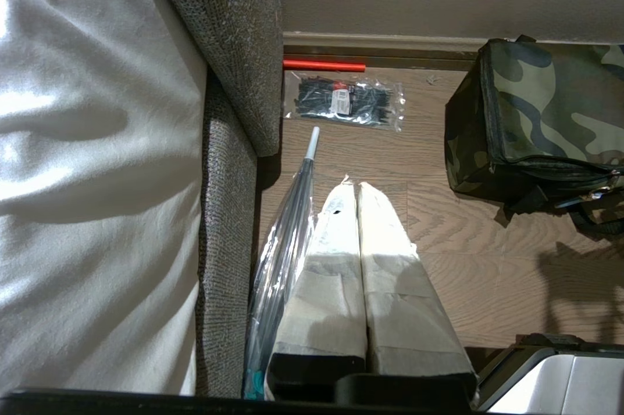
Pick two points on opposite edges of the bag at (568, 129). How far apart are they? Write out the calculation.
Actual size ≈ 25.5 cm
Endpoints: (563, 208), (574, 45)
Apparent size = √((574 − 563)² + (208 − 45)²) = 163 px
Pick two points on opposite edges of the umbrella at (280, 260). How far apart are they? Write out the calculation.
Actual size ≈ 46.8 cm
Endpoints: (243, 391), (319, 129)
Apparent size = √((319 − 243)² + (391 − 129)²) = 273 px
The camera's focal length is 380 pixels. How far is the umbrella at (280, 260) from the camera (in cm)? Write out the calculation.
Distance from the camera = focal length × actual size ÷ apparent size = 380 × 46.8 ÷ 273 = 65.1 cm
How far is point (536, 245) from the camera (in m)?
0.670
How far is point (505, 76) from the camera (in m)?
0.551
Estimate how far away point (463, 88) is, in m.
0.639
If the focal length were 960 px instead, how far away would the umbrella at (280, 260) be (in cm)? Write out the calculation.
Distance from the camera = focal length × actual size ÷ apparent size = 960 × 46.8 ÷ 273 = 164.6 cm
